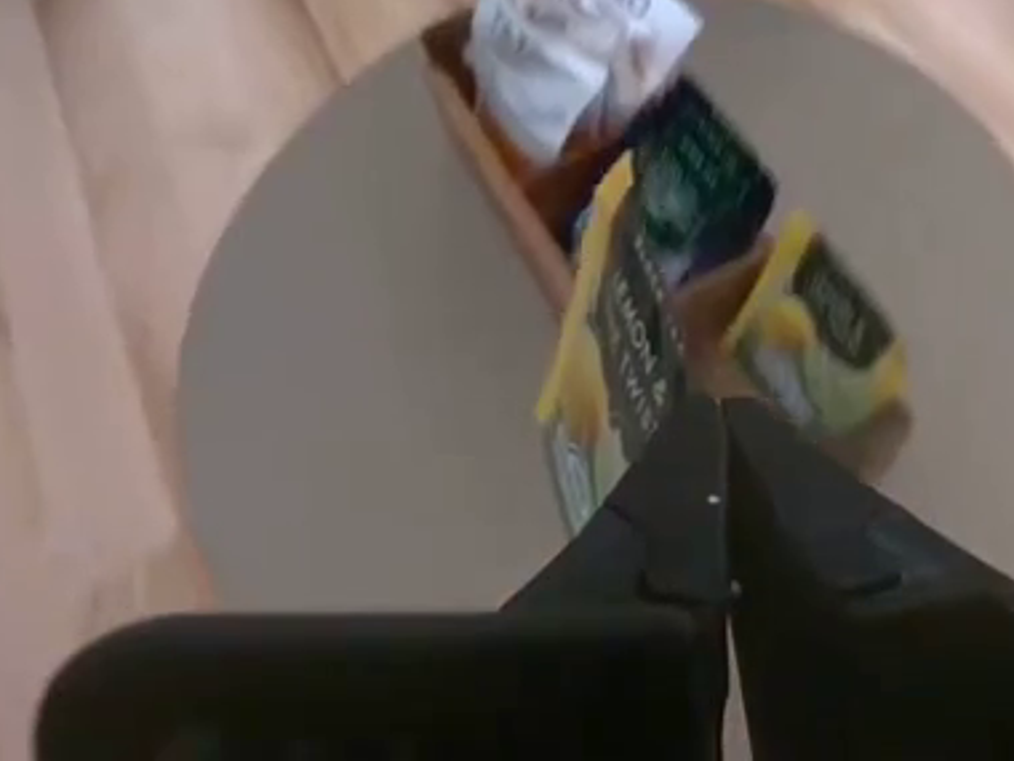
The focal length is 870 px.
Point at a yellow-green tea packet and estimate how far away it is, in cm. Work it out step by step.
Pixel: (809, 337)
Edge pixels: (760, 275), (872, 419)
Size in the image = sqrt((872 - 760)^2 + (419 - 275)^2) = 182 px
Actual size: about 6.0 cm
Distance = focal length * actual size / size in the image = 870 * 6.0 / 182 = 28.7 cm
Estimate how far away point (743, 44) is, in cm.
44.2
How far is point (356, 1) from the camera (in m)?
0.481
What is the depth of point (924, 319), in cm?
35.8
